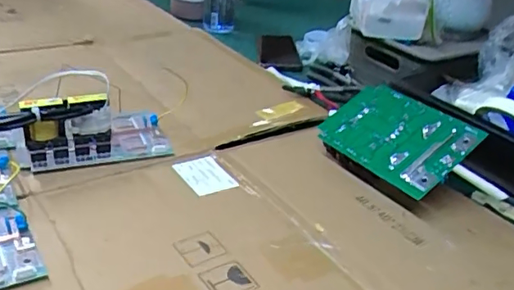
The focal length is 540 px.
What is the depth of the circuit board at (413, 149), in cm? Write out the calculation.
Opposite edges: (318, 127), (487, 135)
Actual size: about 19.8 cm
Size in pixels = sqrt((487 - 318)^2 + (135 - 127)^2) = 169 px
Depth = focal length * actual size / size in pixels = 540 * 19.8 / 169 = 63.3 cm
